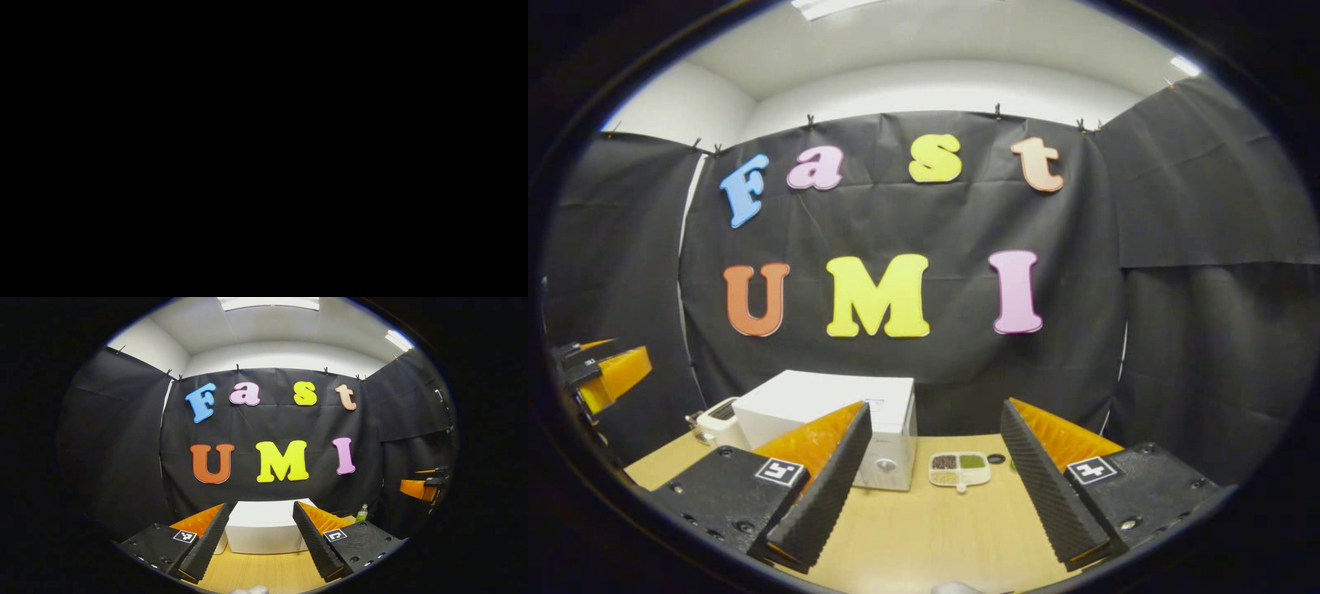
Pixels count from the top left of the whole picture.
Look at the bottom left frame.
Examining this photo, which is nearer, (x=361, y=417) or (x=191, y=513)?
(x=191, y=513)

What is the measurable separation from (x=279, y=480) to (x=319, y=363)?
1372mm

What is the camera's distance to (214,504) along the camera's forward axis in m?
0.795

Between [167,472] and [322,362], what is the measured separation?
1848 millimetres

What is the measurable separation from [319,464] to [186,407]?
114.4cm

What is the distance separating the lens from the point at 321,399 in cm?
95.3

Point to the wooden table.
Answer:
(255,570)

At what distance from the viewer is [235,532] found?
0.406m

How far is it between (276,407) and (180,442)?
2.511ft

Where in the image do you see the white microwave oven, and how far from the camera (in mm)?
(264,528), 408 mm

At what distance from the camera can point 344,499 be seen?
80.9 centimetres

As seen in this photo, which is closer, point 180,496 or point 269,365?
point 180,496

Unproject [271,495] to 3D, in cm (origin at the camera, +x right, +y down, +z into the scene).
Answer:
(6.1, 36.4, 84.0)

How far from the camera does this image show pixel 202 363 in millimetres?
1019

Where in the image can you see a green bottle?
[361,513]

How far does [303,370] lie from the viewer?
1004mm

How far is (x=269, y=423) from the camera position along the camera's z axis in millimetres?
911

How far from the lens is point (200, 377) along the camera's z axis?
3.120ft

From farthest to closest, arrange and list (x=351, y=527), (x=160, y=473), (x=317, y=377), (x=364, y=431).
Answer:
(x=317, y=377) → (x=364, y=431) → (x=160, y=473) → (x=351, y=527)

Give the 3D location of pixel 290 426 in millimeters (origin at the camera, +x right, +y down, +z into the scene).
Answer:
(197, -178, 913)
